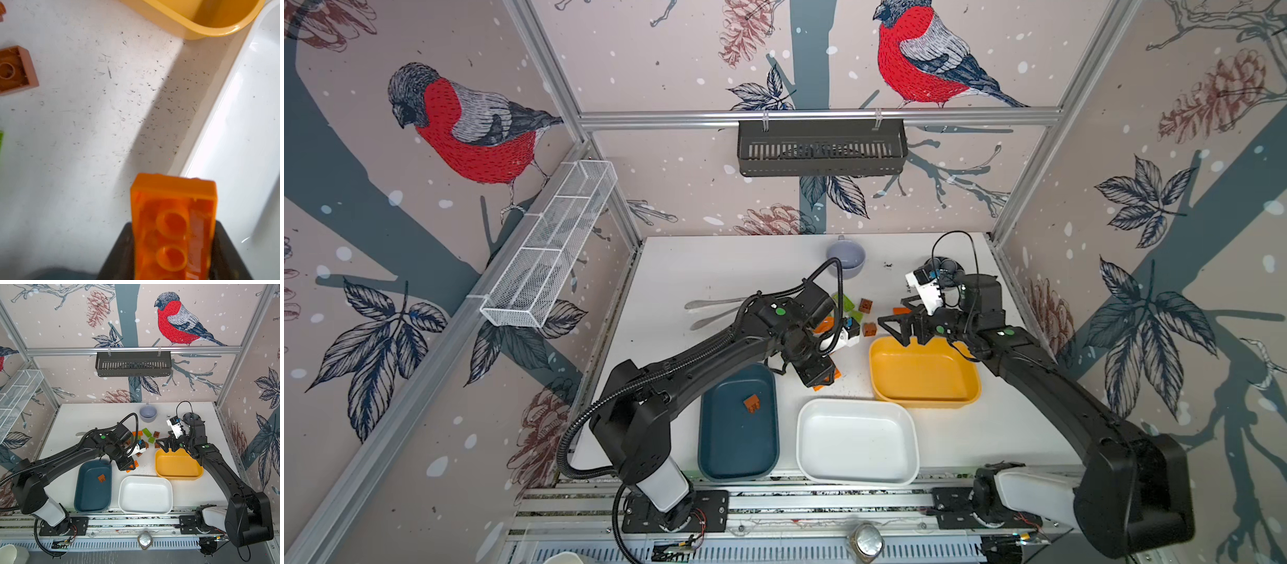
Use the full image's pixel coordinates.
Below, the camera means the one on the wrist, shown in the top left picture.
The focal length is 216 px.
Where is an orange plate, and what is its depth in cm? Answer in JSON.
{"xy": [173, 209], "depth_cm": 7.8}
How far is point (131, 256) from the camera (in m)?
0.079
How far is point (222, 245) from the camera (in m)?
0.077
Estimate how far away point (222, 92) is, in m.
0.168
